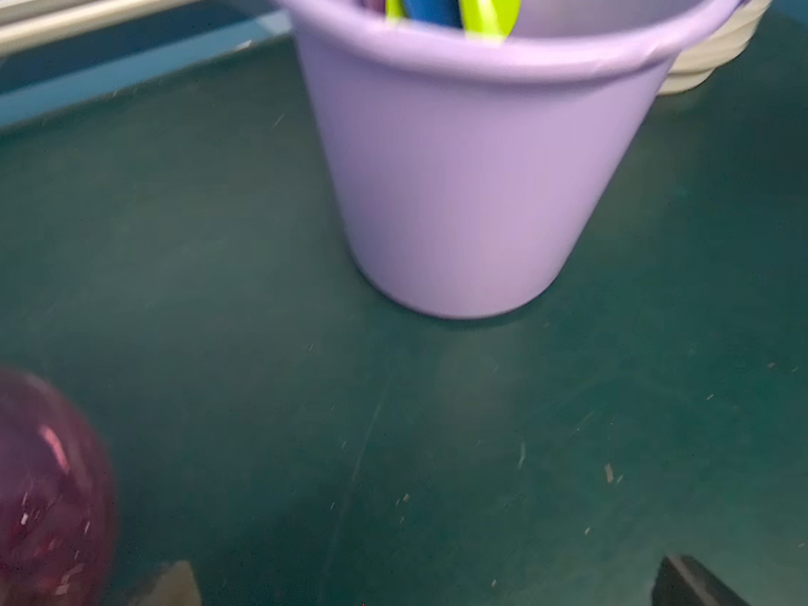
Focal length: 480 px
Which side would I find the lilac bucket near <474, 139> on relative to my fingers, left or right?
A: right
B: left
A

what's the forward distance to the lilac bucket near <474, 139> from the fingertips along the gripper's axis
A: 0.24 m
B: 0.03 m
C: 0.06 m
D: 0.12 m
D

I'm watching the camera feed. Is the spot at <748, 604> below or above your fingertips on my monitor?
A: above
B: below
B

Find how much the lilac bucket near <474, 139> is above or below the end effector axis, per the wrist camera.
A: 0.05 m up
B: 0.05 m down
A

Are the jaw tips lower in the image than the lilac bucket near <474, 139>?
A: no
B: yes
B

